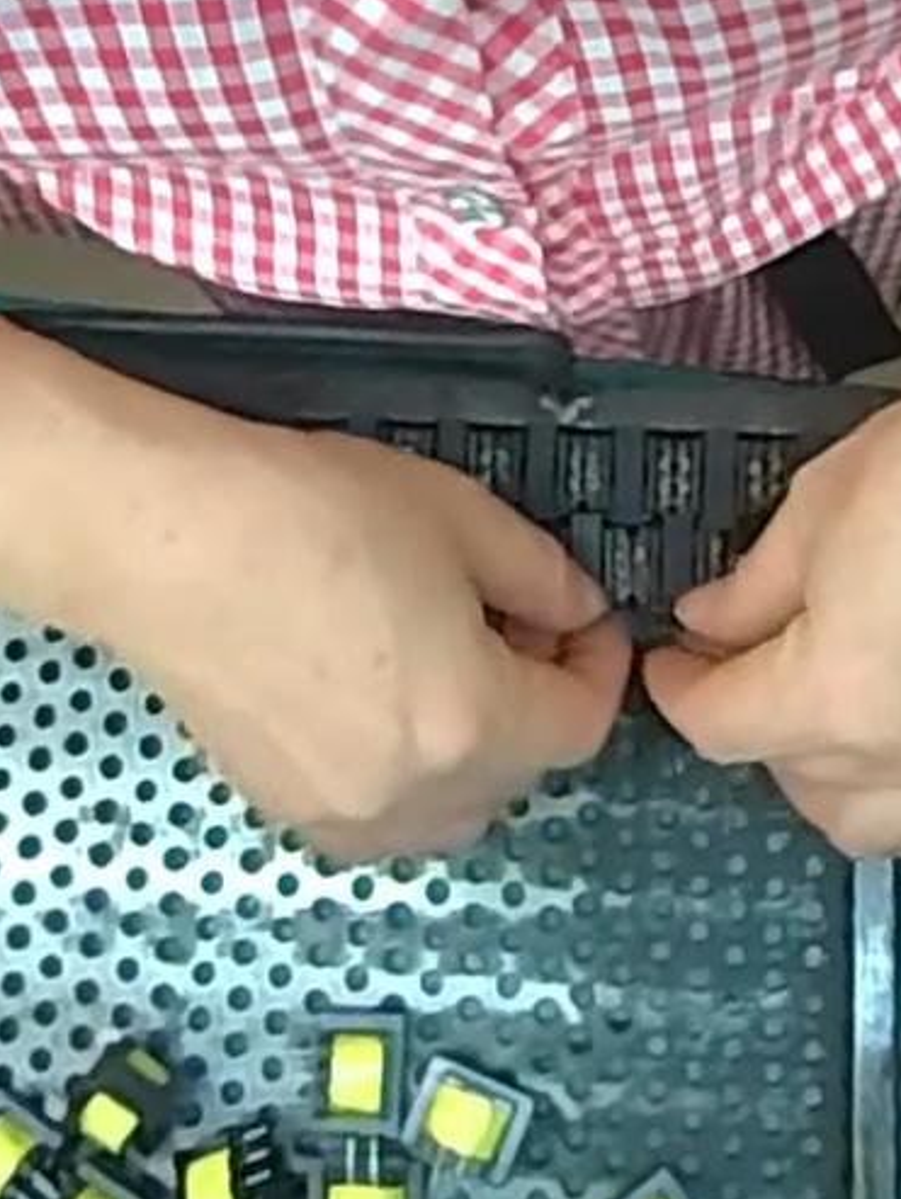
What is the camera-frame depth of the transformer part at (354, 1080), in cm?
36.2
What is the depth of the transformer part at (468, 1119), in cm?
35.7
